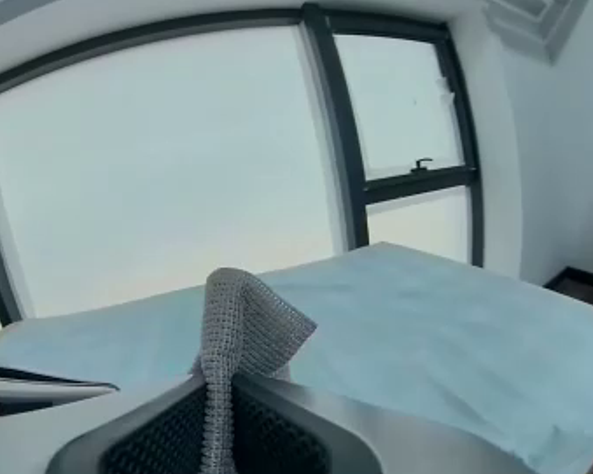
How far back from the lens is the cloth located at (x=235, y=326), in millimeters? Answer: 104 millimeters.
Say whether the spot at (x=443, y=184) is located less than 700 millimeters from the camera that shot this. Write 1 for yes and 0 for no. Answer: 0
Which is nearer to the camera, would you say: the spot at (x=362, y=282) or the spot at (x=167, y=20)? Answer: The spot at (x=362, y=282).
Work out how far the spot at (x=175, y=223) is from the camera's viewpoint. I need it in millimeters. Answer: 1037 millimeters.
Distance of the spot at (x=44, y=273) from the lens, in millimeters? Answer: 829 millimeters.
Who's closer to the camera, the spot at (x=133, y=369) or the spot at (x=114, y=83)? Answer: The spot at (x=133, y=369).
